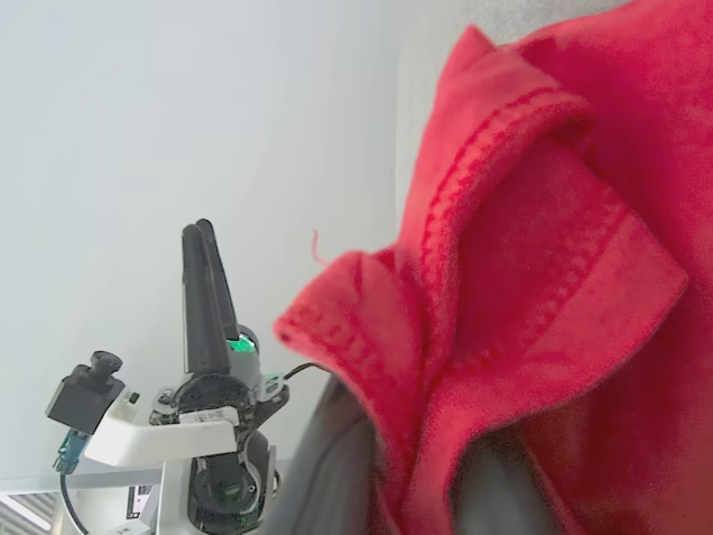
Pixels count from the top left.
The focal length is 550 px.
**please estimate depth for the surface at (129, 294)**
78.5 cm

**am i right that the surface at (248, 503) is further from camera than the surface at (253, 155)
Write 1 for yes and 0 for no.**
0

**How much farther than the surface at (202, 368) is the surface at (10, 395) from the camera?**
47.7 cm

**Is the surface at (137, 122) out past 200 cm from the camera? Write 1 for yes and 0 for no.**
0

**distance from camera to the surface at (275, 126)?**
80.7 cm

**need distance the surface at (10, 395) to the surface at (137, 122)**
41.8 cm

